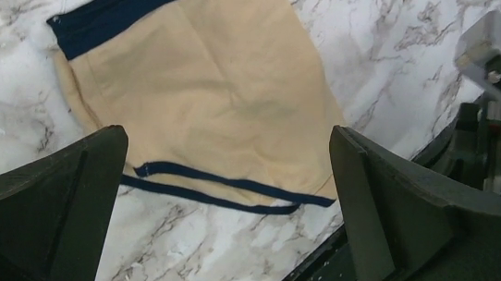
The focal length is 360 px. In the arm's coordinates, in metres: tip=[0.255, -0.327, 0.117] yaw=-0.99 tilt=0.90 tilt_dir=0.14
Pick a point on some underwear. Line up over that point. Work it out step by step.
Underwear: at (196, 56)
Going straight down, the gripper lands at: (159, 106)
Gap right in the image ≈ 0.025 m
Gap up in the image ≈ 0.033 m
Image right, in the arm's axes = (cos(yaw), sin(yaw)) = (cos(-0.99), sin(-0.99)) = (0.549, -0.836)
Image up, in the arm's axes = (-sin(yaw), cos(yaw)) = (0.836, 0.549)
Move = gap right * image right + gap up * image up = 0.025 * (0.549, -0.836) + 0.033 * (0.836, 0.549) = (0.041, -0.003) m
New position = tip + move = (0.255, -0.327) + (0.041, -0.003) = (0.296, -0.330) m
Length of the move = sqrt(0.041^2 + (-0.003)^2) = 0.041 m
Lined up already (within 0.02 m)? 0.041 >= 0.02, so no
